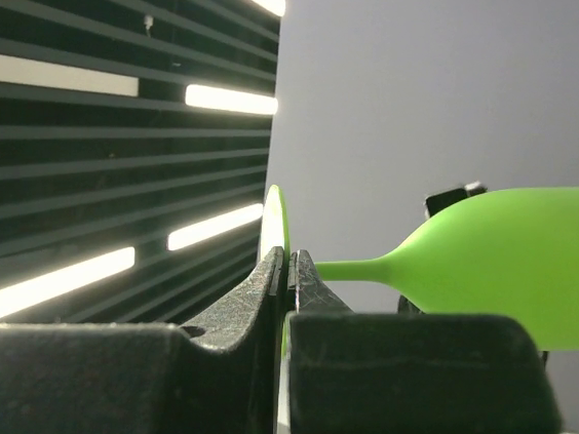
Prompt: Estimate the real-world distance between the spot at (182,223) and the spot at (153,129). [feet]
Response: Straight line: 2.3 ft.

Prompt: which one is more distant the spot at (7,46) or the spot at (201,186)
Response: The farther one is the spot at (201,186).

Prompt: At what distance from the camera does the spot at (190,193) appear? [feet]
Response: Its depth is about 8.7 ft.

